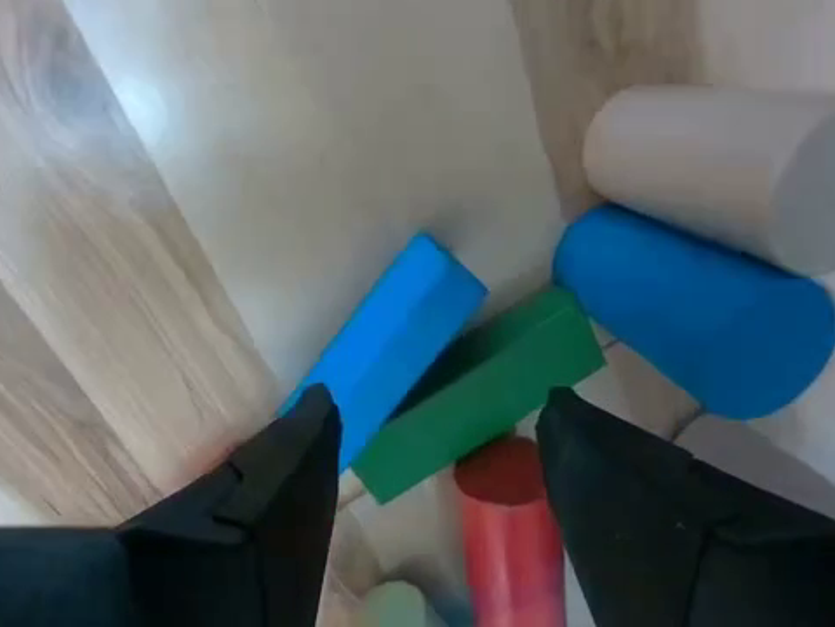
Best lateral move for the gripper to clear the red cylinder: left.
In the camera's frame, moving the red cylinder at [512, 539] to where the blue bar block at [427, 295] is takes 2.4 cm left, 6.3 cm up and 2.5 cm back.
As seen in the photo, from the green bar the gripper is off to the left.
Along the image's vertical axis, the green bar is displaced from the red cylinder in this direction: up.
